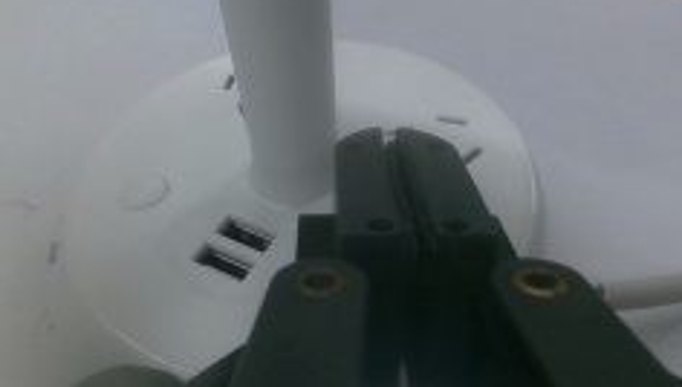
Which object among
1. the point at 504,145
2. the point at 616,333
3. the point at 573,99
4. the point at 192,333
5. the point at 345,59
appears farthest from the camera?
the point at 573,99

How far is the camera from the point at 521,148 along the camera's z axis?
0.155 meters

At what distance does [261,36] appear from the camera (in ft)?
0.380

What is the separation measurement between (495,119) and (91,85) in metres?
0.151

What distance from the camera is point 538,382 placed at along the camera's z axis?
61 millimetres

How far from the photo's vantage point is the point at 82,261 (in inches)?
5.44

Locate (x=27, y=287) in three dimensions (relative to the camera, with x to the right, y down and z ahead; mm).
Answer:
(-84, 25, 170)

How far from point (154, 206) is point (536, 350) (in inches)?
4.17

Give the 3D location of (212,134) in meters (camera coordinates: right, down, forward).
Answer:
(-0.034, -0.016, 0.163)

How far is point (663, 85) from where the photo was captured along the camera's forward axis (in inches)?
8.35

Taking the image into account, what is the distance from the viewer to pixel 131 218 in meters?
0.145

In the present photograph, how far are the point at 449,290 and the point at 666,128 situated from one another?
0.149 m

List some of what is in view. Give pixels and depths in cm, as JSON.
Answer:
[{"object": "stem", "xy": [273, 10], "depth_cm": 11.1}, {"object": "small round button", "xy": [145, 189], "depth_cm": 15.1}]

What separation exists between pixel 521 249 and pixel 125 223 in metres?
0.087

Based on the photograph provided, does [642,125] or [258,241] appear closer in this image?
[258,241]

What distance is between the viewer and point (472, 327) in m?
0.082

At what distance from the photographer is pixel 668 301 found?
0.471 ft
